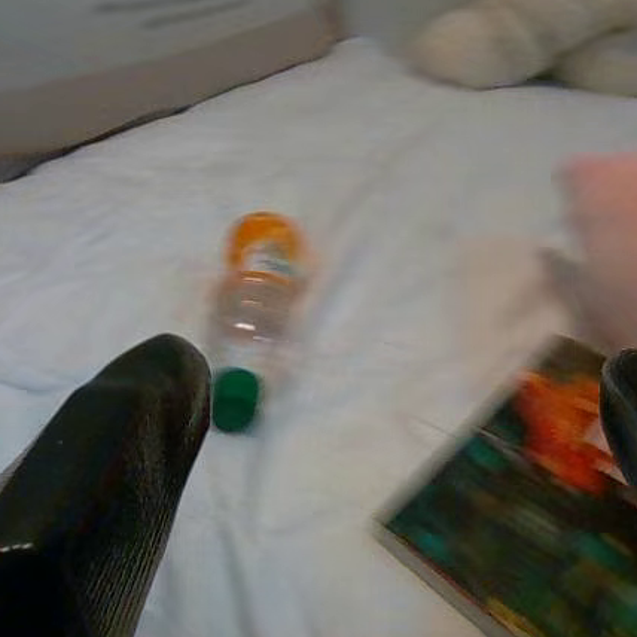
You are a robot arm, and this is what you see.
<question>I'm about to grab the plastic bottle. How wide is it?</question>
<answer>The span of the plastic bottle from edge to edge is 50 millimetres.</answer>
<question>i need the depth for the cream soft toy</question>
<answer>Along the camera's viewing axis, the cream soft toy is 1003 millimetres out.</answer>
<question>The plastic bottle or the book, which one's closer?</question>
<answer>For the book versus the plastic bottle, closer to the camera is the book.</answer>
